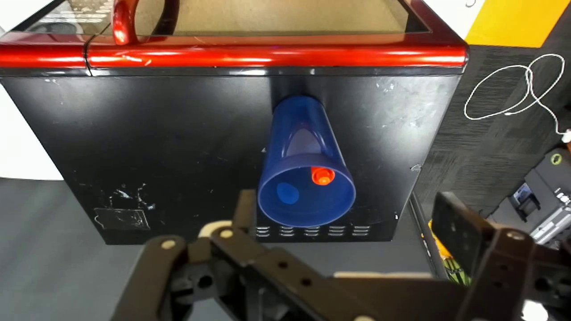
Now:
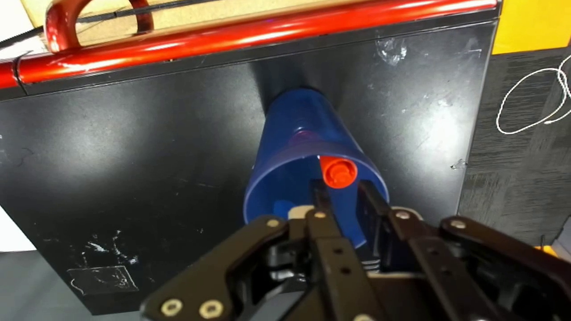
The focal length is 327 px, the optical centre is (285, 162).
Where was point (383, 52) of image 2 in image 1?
[377, 85]
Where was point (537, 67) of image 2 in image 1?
[510, 62]
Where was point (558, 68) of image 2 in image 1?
[528, 67]
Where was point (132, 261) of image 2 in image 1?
[149, 207]
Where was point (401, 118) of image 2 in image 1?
[380, 131]
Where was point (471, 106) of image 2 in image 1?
[433, 129]
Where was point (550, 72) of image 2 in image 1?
[520, 69]
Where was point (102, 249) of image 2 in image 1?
[127, 196]
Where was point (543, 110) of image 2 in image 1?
[506, 102]
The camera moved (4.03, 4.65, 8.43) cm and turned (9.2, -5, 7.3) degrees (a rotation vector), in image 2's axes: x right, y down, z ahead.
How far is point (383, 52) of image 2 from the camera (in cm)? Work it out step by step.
In image 1: (377, 85)
Lens distortion: small
With the camera's turn undone = (377, 85) rotated by (-9.2, 5, -7.3) degrees = (398, 125)
Disparity in y = 125 - 52 = 73 px
Pixels from centre = 125 - 162 = -37 px
Depth = (focal length * move down - pixels from centre * move ahead) / disparity = (327 * 4.65 - (-37) * 8.43) / 73 = (1520.55 - (-311.91)) / 73 = 1832.46 / 73 = 25.1 cm
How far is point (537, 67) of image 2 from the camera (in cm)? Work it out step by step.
In image 1: (510, 62)
Lens distortion: small
With the camera's turn undone = (510, 62) rotated by (-9.2, 5, -7.3) degrees = (532, 83)
Disparity in y = 83 - 67 = 16 px
Pixels from centre = 83 - 162 = -79 px
Depth = (focal length * move down - pixels from centre * move ahead) / disparity = (327 * 4.65 - (-79) * 8.43) / 16 = (1520.55 - (-665.97)) / 16 = 2186.52 / 16 = 136.7 cm
